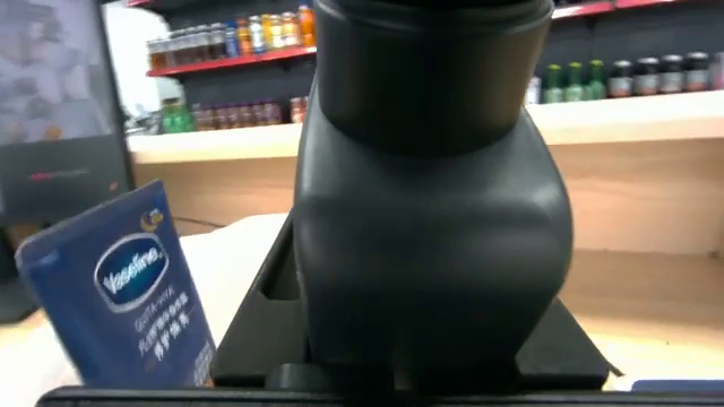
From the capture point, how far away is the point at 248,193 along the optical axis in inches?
21.06

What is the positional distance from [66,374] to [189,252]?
9.2 cm

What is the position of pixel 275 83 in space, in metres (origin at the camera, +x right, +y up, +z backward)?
(-0.448, 0.618, -1.923)

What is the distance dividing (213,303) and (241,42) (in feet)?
5.63

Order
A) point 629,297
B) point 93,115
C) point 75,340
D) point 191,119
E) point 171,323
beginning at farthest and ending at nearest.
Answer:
point 191,119 → point 93,115 → point 629,297 → point 171,323 → point 75,340

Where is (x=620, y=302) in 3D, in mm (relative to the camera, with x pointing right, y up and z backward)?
(241, -94, -344)

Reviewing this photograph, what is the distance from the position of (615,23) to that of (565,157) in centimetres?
153.8

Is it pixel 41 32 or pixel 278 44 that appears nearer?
pixel 41 32

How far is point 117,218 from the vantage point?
162 mm

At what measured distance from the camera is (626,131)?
0.29 metres

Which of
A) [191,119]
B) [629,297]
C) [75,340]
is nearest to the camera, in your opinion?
[75,340]

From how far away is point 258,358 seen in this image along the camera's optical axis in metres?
0.07

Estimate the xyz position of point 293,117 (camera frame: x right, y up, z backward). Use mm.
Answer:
(-348, 434, -1894)

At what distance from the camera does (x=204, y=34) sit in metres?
1.72

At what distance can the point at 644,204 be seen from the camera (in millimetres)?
397

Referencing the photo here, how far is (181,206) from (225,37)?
1.43 m

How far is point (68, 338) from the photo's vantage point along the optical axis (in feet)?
0.46

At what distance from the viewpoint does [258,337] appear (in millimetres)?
72

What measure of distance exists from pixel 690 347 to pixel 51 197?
25.84 inches

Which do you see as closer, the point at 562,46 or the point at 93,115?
the point at 93,115

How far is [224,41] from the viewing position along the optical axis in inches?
68.10

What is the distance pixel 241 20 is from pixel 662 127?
1.81 meters
